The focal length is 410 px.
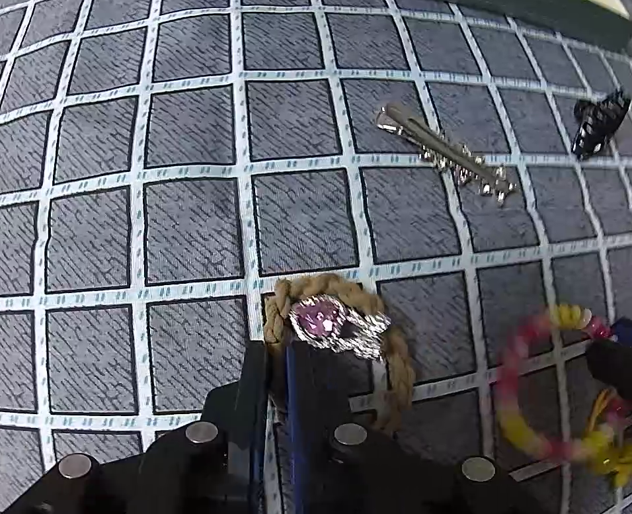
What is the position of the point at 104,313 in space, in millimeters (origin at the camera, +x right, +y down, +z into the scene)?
(-69, 19, 120)

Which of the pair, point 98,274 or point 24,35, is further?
point 24,35

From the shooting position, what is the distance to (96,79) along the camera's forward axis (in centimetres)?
14.8

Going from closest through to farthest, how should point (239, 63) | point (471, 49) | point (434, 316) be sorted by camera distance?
point (434, 316), point (239, 63), point (471, 49)

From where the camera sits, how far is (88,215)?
129mm

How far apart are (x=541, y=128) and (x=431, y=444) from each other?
0.528 feet

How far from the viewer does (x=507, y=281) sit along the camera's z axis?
0.150 metres

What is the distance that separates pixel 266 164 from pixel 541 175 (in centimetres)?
12.9

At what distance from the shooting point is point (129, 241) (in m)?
0.129

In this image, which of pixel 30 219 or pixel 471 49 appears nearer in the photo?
pixel 30 219

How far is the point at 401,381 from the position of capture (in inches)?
5.08

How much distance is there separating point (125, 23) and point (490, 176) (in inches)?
7.32

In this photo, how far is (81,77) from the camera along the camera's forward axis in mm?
147

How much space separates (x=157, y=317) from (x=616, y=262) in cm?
20.7

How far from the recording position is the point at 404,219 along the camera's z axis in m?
0.150

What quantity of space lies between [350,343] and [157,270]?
0.068 m

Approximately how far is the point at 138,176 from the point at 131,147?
0.56 inches

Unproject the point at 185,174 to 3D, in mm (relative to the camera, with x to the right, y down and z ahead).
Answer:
(-47, -30, 141)

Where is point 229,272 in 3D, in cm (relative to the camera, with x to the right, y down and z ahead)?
(-2.9, 0.5, 13.2)

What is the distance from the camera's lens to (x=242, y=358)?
125 mm

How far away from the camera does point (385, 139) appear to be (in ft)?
0.525

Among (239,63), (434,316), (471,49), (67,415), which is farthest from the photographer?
(471,49)

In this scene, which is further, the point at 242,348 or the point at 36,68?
the point at 36,68
